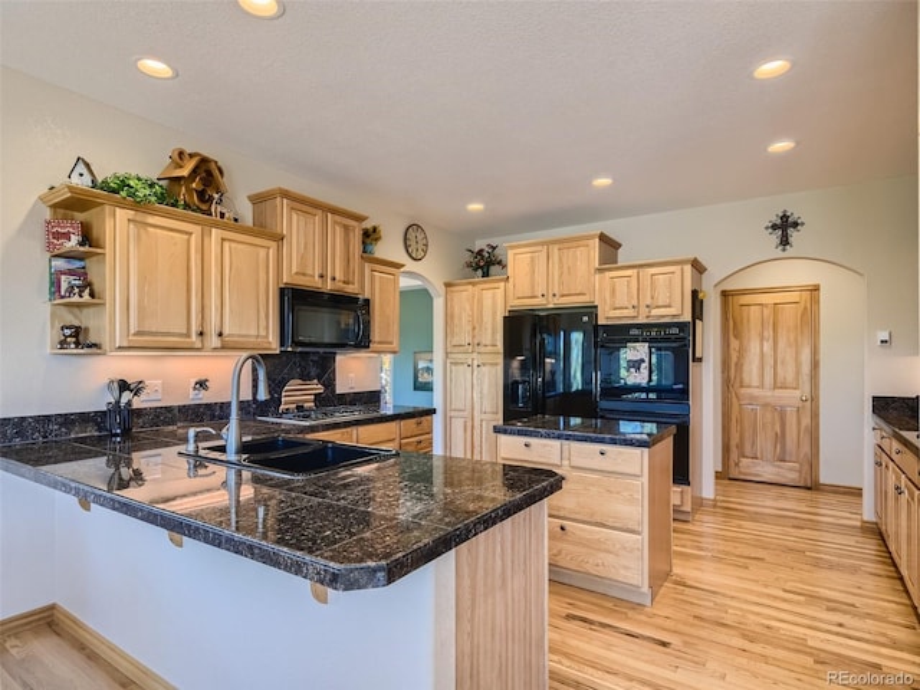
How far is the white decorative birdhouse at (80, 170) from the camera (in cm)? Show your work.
Opposite edges: (81, 156), (81, 186)
Real span ≈ 14.5 cm
Span in pixels = 186 - 156 = 30 px
Focal length ≈ 520 px
Depth = focal length × real span / span in pixels = 520 × 14.5 / 30 = 251.3 cm
